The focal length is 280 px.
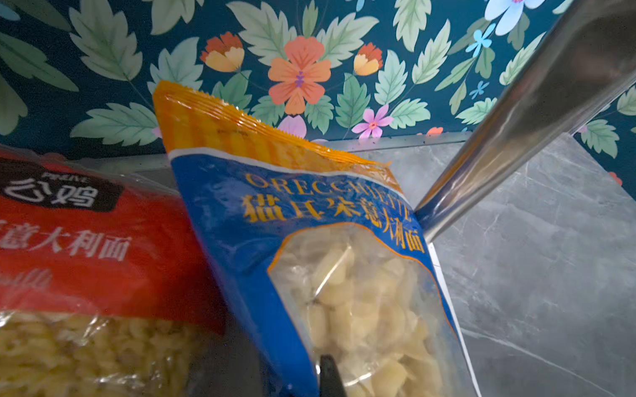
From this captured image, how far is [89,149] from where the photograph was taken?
29.1 cm

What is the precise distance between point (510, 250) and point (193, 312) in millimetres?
365

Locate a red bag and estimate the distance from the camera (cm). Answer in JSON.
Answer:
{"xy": [64, 241], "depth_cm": 11.5}

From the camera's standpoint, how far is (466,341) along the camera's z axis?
26.1 cm

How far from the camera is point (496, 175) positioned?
6.19 inches

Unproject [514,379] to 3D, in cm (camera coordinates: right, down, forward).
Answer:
(18.3, 15.8, 25.1)

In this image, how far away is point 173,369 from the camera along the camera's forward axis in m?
0.11

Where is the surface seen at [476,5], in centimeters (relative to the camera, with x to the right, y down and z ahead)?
(17.8, -20.1, 32.3)

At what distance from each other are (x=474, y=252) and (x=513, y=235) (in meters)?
0.07

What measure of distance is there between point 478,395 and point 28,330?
0.973 ft

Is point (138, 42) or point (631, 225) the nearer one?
point (138, 42)

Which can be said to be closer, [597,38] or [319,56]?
[597,38]

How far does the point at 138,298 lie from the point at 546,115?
0.643 feet

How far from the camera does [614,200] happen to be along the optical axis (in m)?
0.46

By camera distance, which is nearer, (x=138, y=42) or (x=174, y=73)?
(x=138, y=42)

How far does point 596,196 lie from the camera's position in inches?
17.84

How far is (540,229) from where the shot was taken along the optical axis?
1.233ft

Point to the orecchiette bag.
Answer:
(326,263)

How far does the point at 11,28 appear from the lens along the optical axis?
0.21m
